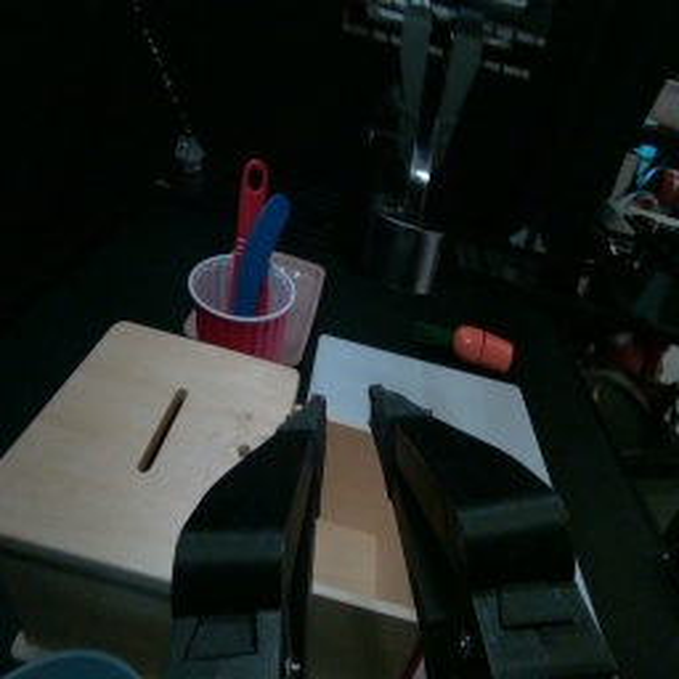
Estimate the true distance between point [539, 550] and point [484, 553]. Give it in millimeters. about 9 millimetres
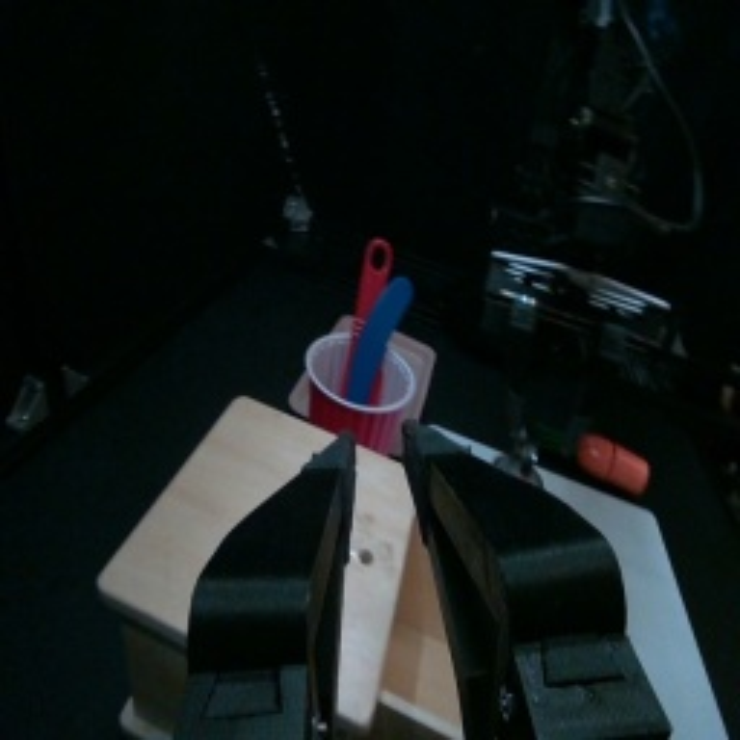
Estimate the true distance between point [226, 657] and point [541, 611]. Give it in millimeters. about 44 millimetres
